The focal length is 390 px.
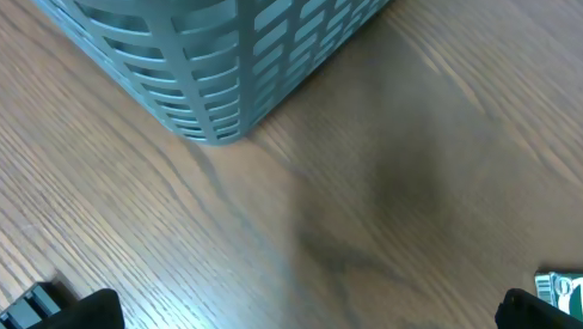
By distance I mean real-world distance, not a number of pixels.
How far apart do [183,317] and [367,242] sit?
0.166 meters

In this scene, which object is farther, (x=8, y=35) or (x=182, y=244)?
(x=8, y=35)

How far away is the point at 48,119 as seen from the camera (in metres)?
0.354

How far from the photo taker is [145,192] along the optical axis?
34.0cm

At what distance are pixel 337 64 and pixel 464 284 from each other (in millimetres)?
240

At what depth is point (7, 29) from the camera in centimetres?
37.7

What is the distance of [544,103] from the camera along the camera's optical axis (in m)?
0.396

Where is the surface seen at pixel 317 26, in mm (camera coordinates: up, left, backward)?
(88, -17, -252)

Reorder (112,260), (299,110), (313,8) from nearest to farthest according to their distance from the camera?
(313,8) < (112,260) < (299,110)

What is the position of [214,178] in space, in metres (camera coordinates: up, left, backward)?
(-0.013, 0.068, -0.347)

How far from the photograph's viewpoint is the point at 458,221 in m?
0.350

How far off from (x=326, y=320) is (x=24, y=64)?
356 mm

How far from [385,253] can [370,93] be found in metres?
0.155

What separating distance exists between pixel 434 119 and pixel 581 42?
0.211 metres

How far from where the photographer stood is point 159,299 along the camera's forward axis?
12.36 inches

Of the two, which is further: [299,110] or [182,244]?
[299,110]

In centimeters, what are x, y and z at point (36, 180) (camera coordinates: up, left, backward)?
(-1.3, 21.6, -33.6)

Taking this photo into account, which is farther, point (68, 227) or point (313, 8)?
point (68, 227)

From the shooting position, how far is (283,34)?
0.697ft

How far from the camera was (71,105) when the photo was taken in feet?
1.176

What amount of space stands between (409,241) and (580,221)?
0.572 feet

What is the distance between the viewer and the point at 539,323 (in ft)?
0.247

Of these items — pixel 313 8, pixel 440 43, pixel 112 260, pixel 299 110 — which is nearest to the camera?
pixel 313 8
